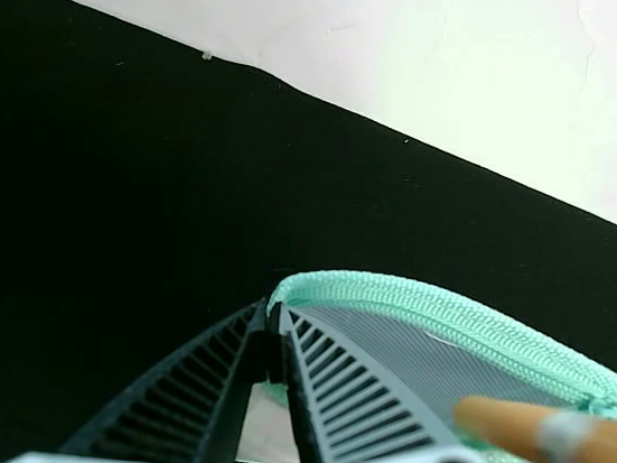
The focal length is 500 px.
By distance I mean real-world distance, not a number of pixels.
The distance separating the spot at pixel <544, 296> and the spot at pixel <552, 56> is roughly 126 millimeters.
Taking depth into account, the spot at pixel <562, 313> and the spot at pixel <138, 343> are 197 millimeters apart.
Of the spot at pixel <552, 56> and the spot at pixel <262, 455>, the shallower in depth is the spot at pixel <262, 455>.
From the lens, the spot at pixel <611, 335> is about 242 millimeters away.
The 3D distance between the spot at pixel <125, 100> and the spot at pixel <262, 455> comes to 169 millimeters.
